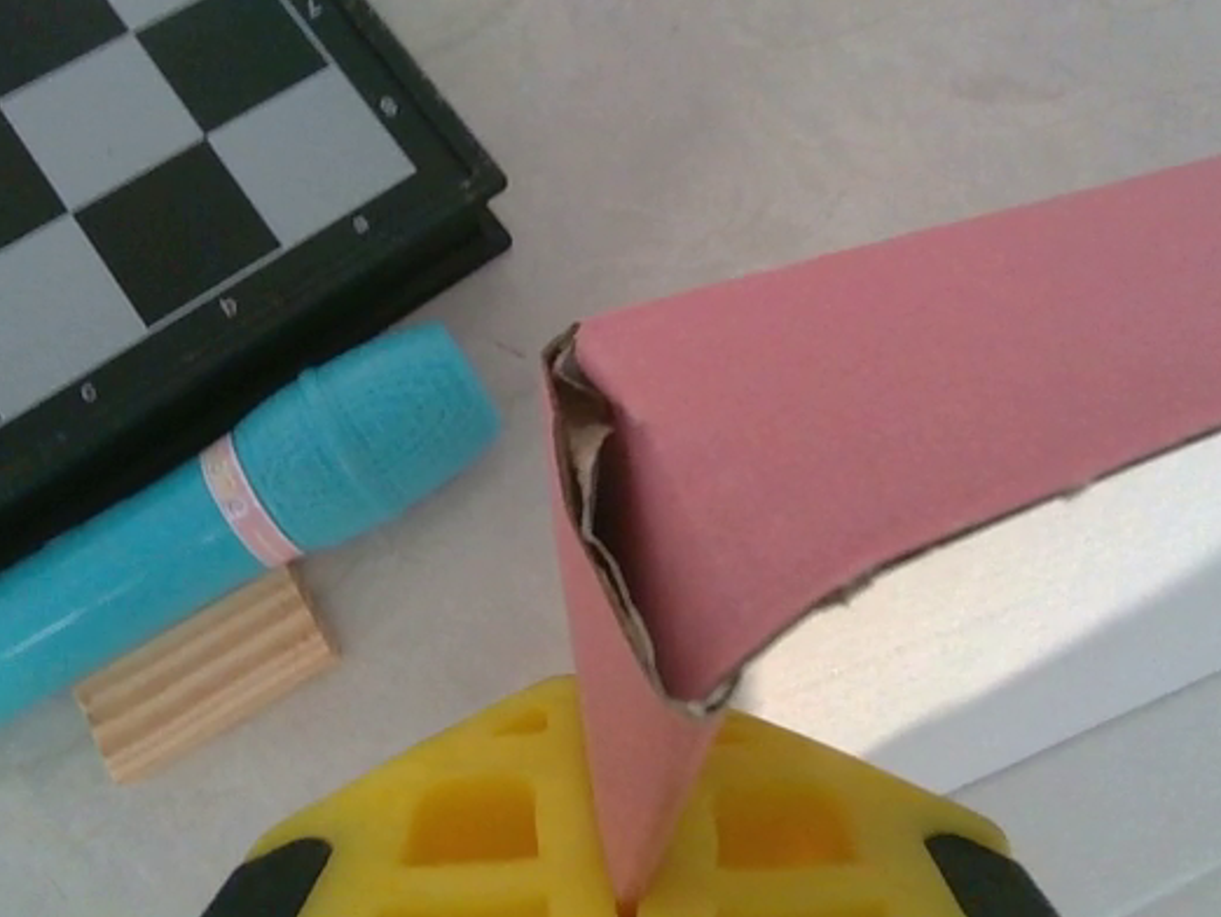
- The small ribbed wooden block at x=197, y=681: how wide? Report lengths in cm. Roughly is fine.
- approximately 3 cm
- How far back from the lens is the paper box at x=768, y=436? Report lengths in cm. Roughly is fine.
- approximately 6 cm
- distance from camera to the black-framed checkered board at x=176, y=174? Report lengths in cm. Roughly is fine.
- approximately 24 cm
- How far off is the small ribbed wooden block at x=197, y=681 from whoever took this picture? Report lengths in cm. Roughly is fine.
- approximately 23 cm
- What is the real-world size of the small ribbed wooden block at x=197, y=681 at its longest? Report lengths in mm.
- approximately 61 mm
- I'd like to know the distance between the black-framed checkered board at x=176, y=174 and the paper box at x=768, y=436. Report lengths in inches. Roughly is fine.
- approximately 9 in
